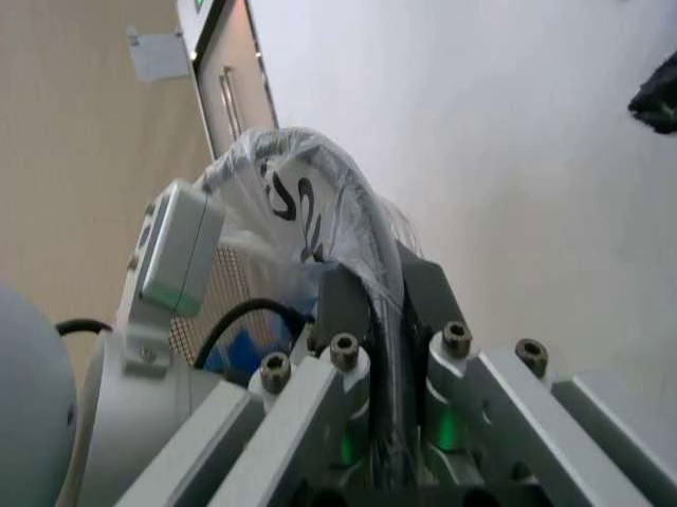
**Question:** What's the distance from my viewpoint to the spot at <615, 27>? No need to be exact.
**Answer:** 37 centimeters

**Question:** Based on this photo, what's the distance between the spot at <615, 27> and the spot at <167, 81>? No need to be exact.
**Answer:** 217 centimeters

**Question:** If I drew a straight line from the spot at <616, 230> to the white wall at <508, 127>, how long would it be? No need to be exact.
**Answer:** 16 centimeters

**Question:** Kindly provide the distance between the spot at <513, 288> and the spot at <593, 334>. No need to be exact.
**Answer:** 10 centimeters

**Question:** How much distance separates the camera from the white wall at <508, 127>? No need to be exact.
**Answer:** 47 centimeters

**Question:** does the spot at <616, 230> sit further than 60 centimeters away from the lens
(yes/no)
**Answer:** No

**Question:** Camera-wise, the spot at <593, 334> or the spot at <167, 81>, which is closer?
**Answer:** The spot at <593, 334>

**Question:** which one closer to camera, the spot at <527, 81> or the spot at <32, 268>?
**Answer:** The spot at <527, 81>

